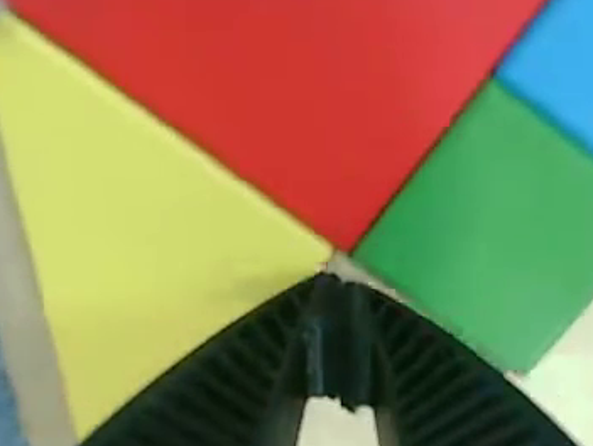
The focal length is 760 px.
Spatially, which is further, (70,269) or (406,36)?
(70,269)

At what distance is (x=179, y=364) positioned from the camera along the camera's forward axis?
0.340 ft

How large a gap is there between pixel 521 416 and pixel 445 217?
34 mm

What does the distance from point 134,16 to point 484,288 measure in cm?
6.8

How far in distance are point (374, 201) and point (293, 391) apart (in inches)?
1.22

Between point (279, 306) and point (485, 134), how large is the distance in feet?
0.131

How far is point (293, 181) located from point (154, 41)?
0.097 ft

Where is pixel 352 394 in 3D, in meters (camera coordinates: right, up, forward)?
(0.008, -0.025, 0.112)

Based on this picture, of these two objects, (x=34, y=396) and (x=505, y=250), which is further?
(x=34, y=396)

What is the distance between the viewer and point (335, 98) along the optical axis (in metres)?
0.113

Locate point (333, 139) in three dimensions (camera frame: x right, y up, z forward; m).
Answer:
(0.006, 0.013, 0.115)

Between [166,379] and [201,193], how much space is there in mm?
33

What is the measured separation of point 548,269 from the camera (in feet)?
0.381

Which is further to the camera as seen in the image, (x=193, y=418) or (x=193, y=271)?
(x=193, y=271)

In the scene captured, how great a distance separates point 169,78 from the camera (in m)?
0.117

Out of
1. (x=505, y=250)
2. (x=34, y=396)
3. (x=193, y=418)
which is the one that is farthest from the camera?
(x=34, y=396)

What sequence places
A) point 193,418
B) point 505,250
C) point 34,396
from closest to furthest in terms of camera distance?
point 193,418 < point 505,250 < point 34,396

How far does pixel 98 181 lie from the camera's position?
12.6cm

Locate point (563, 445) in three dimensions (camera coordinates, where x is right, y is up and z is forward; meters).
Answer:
(0.031, -0.025, 0.087)

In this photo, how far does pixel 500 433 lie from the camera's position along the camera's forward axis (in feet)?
0.296

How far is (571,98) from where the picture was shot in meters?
0.107

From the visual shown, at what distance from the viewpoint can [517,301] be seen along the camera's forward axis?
0.389 ft

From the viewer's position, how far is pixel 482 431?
0.299 ft
